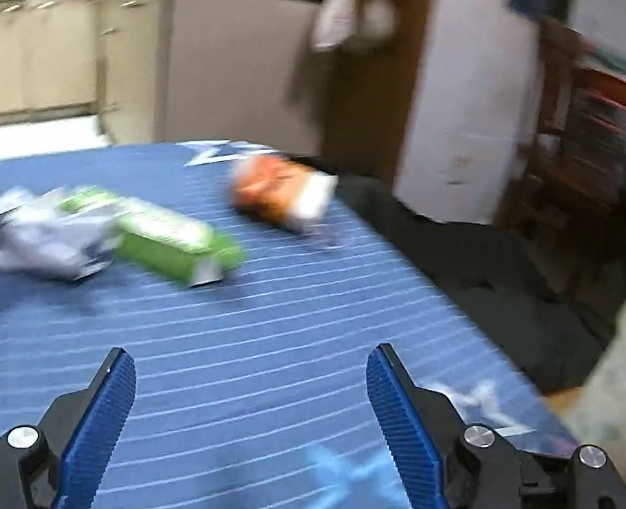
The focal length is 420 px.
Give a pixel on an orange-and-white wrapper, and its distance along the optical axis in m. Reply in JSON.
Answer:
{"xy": [282, 190], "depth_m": 0.358}

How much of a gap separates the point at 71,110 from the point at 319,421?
2.499 metres

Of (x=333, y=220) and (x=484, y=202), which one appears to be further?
(x=484, y=202)

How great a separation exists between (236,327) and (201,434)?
8.0 cm

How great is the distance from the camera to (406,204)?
1.227 metres

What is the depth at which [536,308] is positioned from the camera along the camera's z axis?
0.928 meters

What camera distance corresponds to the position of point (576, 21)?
146.9 cm

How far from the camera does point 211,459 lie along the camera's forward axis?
0.178 meters

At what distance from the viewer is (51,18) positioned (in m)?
1.699

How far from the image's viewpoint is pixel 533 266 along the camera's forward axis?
1189mm

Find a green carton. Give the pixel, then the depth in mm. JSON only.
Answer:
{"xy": [175, 242], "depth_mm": 279}

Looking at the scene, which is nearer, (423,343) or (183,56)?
(423,343)

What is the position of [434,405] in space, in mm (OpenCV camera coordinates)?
(29, 35, 91)

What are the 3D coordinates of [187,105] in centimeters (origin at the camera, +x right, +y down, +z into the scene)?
(-31.4, -38.3, 99.7)

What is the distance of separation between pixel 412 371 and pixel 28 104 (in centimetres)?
251.5

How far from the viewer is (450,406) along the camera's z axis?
3.57 inches

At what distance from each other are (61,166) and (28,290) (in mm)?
218

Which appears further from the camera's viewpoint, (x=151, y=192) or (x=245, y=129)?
(x=245, y=129)

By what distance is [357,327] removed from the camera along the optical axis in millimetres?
279
